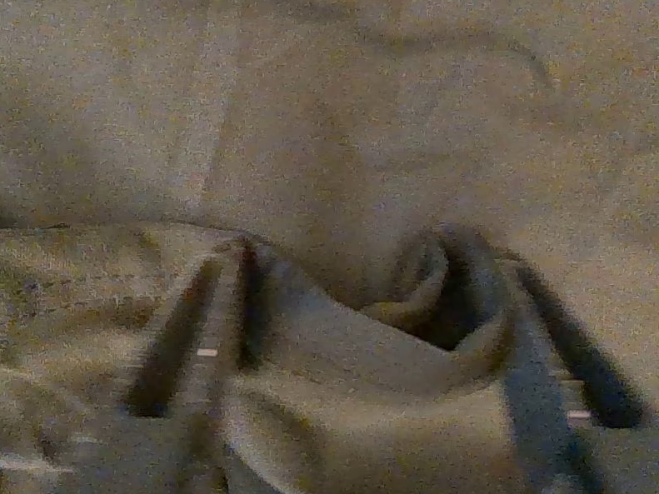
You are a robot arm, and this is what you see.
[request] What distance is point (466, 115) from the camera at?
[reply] 11.5 cm.
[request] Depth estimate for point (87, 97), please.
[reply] 11.0 cm.
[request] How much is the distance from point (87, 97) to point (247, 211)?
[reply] 4.0 cm.
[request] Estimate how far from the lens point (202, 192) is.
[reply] 11.4 cm.
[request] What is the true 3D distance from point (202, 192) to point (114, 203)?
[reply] 1.9 cm.
